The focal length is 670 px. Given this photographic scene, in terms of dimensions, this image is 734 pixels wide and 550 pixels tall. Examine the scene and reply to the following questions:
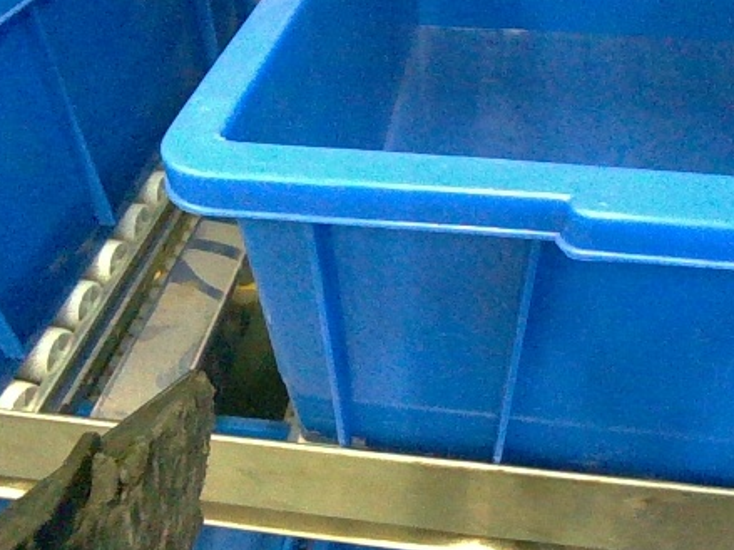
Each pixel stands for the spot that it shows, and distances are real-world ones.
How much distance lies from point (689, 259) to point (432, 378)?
0.384 feet

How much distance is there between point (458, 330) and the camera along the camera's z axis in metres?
0.22

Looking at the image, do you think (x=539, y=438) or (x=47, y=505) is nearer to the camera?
(x=47, y=505)

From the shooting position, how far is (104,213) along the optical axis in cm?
39.3

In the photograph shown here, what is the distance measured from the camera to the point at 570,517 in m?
0.27

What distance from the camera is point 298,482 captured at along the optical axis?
0.29 meters

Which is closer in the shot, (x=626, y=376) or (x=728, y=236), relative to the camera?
(x=728, y=236)

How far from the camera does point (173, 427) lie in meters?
0.09

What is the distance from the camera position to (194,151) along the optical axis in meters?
0.18

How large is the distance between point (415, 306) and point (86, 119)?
0.804 ft

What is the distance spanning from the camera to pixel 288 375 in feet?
0.88

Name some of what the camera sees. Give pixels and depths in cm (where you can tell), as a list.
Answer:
- box [388,188]: 16.3 cm
- steel rail [470,493]

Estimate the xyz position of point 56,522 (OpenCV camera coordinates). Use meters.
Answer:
(-0.032, 0.025, 0.072)

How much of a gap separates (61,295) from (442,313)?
0.25 m

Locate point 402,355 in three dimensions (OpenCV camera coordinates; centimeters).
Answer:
(1.3, 2.8, 23.9)

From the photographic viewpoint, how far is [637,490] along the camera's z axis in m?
0.25

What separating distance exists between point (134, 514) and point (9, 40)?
10.76 inches

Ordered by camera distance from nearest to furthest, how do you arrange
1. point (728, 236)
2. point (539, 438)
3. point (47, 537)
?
point (47, 537) < point (728, 236) < point (539, 438)
